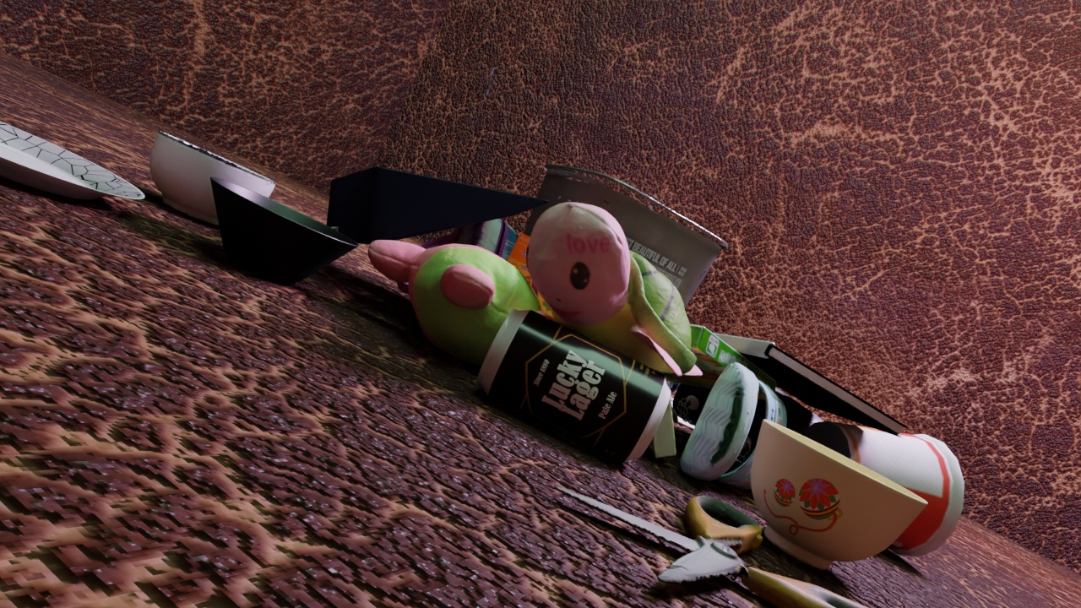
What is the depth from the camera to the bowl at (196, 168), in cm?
75.2
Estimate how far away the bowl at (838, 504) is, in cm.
54.5
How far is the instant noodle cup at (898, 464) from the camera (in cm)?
77.9
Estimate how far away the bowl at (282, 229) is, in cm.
62.5
